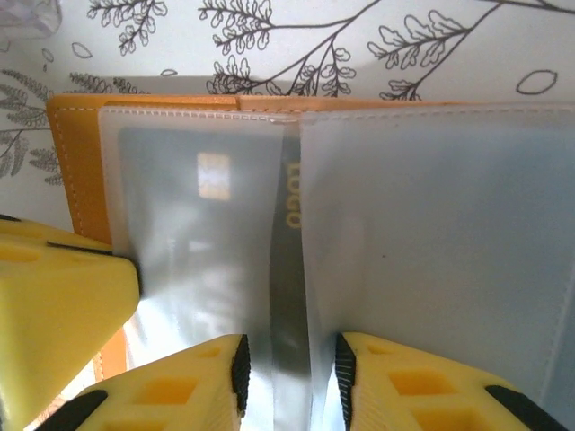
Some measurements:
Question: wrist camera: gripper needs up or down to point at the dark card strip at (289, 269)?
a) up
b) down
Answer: a

